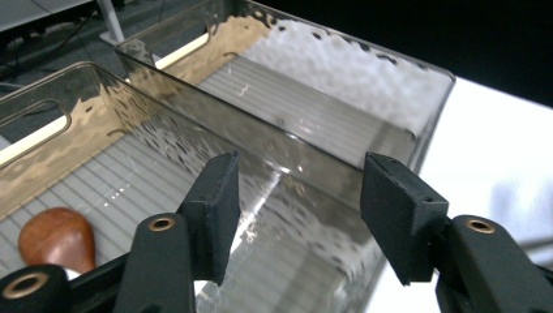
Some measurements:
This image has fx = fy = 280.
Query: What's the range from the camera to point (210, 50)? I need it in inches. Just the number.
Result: 13.4
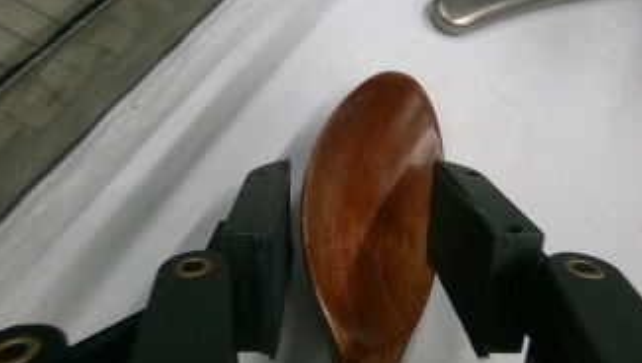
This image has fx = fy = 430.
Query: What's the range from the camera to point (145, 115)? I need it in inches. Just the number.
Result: 4.8
